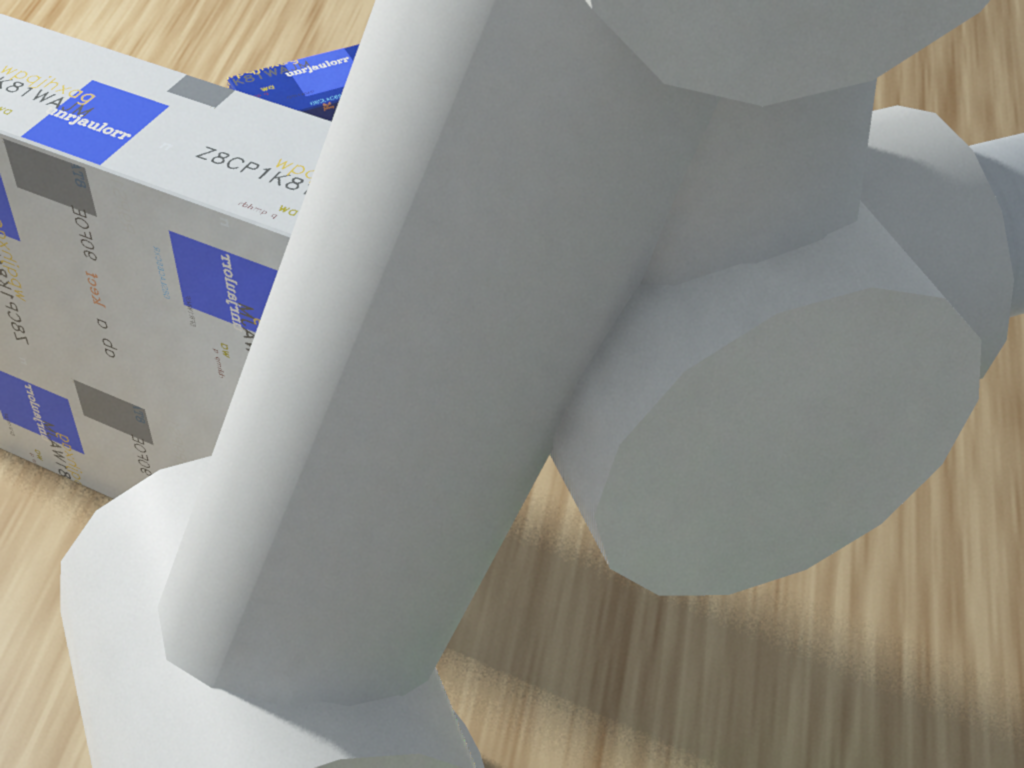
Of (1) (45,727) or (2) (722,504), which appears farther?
(1) (45,727)

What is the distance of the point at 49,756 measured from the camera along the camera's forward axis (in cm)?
53.5

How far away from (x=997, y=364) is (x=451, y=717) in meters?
0.376

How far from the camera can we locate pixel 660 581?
367 millimetres

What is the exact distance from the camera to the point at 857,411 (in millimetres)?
347

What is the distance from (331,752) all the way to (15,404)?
0.297m

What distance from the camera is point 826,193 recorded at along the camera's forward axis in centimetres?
31.8

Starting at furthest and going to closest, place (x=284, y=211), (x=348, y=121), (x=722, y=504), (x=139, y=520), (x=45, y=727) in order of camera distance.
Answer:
(x=45, y=727)
(x=284, y=211)
(x=139, y=520)
(x=722, y=504)
(x=348, y=121)

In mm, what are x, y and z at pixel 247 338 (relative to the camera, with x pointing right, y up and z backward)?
(-89, 15, -497)

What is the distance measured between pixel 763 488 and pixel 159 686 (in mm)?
167

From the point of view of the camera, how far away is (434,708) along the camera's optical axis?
1.323 feet

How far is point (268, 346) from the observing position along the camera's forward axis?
342 mm

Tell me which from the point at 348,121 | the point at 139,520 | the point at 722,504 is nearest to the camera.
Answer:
the point at 348,121

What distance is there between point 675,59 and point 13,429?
0.444 meters

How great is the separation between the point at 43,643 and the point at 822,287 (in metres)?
0.373

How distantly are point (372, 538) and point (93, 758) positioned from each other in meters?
0.132

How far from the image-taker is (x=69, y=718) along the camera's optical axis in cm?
54.6

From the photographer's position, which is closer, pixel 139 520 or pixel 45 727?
pixel 139 520

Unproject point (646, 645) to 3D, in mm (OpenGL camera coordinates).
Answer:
(52, -101, -570)

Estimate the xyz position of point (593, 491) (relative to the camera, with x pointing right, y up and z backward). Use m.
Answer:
(0.019, -0.024, -0.336)

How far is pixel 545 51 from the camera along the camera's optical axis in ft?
0.893

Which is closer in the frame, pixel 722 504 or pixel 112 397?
pixel 722 504

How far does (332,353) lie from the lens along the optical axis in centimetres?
32.2
